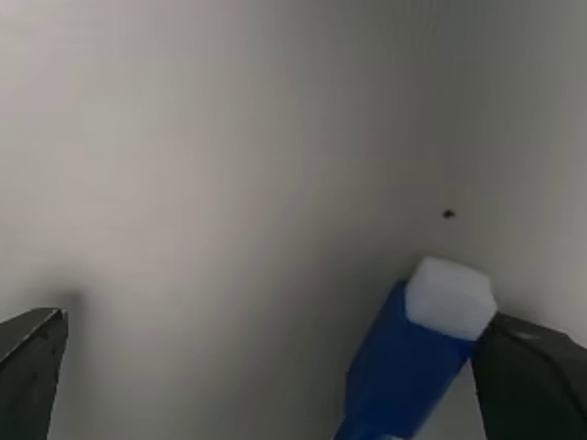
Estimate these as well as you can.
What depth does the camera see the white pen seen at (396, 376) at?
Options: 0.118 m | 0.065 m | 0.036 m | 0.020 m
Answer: 0.118 m
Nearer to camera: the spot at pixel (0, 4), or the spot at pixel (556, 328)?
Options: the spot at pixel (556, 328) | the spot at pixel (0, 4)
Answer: the spot at pixel (0, 4)
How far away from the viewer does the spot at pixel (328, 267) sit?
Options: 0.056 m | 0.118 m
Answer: 0.118 m
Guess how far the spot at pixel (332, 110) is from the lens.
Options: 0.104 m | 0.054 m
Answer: 0.104 m
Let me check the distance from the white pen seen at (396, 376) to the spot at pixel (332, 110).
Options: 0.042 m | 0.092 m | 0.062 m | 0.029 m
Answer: 0.042 m
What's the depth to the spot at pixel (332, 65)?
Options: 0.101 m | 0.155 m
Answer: 0.101 m
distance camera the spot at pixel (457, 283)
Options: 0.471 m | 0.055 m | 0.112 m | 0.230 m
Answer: 0.112 m
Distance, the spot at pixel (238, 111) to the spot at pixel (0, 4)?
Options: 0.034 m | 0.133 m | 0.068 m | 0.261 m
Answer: 0.034 m
